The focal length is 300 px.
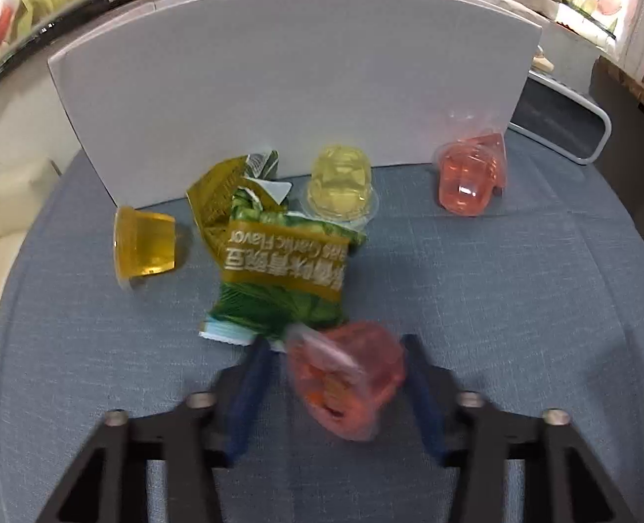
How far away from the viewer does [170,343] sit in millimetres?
128

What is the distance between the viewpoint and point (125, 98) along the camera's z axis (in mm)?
115

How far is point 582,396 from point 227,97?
24.6 centimetres

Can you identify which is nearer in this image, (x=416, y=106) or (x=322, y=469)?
(x=322, y=469)

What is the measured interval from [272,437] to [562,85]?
34.1cm

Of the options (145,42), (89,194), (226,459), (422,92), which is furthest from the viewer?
(89,194)

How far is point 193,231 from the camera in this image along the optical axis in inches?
6.53

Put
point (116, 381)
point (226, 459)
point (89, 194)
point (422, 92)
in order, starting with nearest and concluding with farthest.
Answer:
1. point (226, 459)
2. point (116, 381)
3. point (422, 92)
4. point (89, 194)

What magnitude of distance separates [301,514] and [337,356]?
6.9 cm

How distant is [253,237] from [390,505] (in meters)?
0.124

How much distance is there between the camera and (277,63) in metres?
0.125

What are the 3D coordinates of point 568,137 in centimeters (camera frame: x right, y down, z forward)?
(24.0, -12.3, 20.6)

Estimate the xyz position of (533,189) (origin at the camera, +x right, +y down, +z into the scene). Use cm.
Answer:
(16.4, -5.6, 19.0)

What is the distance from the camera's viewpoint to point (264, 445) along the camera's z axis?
105mm

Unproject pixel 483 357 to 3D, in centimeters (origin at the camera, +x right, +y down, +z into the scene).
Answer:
(7.5, 4.5, 12.4)

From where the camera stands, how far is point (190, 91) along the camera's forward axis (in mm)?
126

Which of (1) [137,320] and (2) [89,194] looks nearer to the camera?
(1) [137,320]

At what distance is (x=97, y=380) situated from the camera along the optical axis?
0.375 ft

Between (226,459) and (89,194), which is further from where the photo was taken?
(89,194)

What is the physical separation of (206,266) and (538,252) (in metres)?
0.197

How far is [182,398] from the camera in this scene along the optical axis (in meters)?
0.114

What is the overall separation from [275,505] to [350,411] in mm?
54

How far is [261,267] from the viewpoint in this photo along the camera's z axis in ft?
0.398
